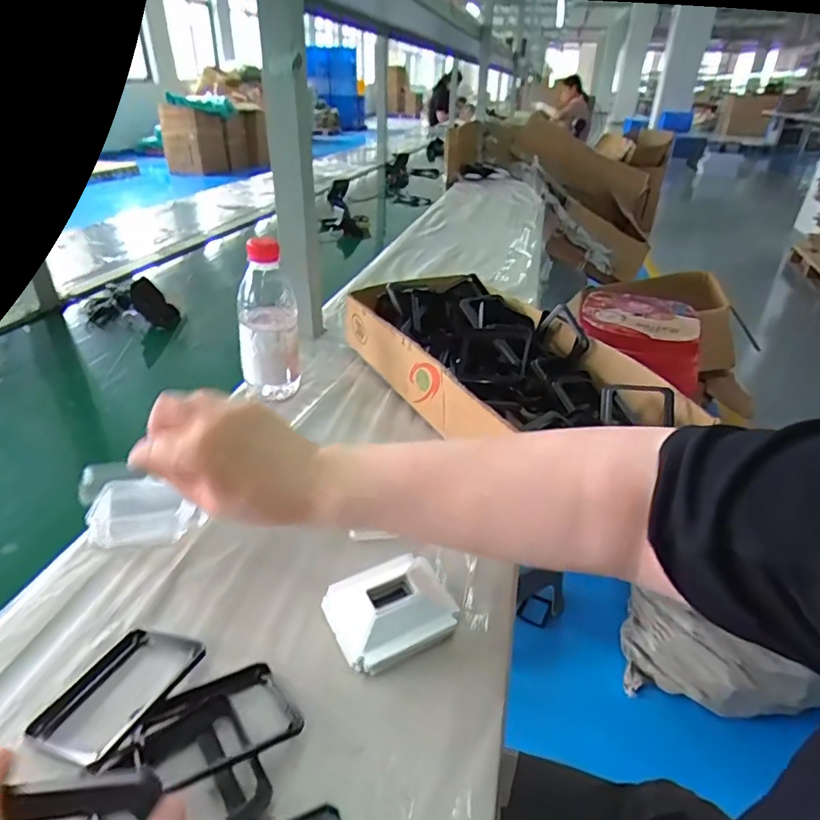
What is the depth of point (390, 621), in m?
0.347
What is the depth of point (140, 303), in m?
0.798
